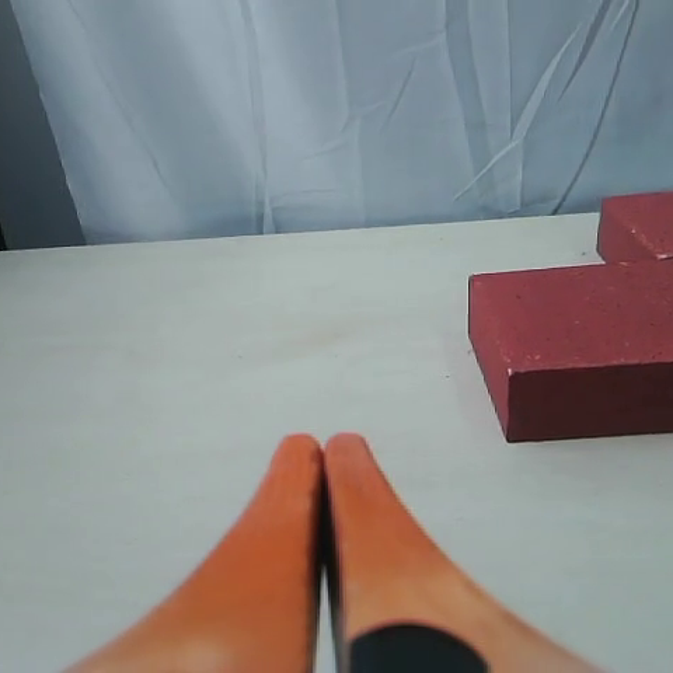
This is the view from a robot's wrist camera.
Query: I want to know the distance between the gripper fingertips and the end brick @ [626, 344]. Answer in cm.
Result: About 32.1 centimetres.
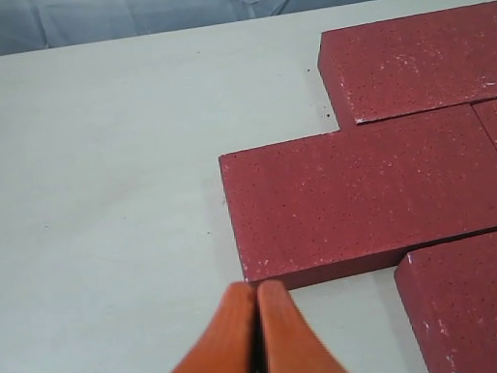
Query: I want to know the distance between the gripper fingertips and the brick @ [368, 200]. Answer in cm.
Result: About 29.3 centimetres.
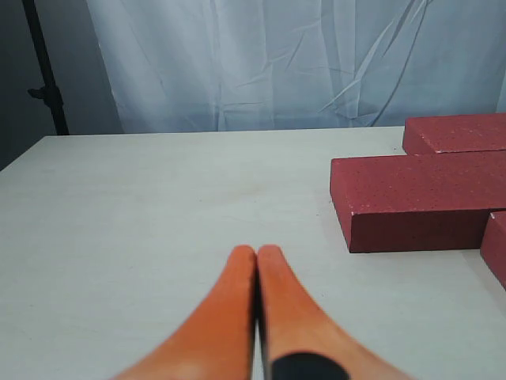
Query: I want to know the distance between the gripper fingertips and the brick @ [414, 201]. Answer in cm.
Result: About 31.3 centimetres.
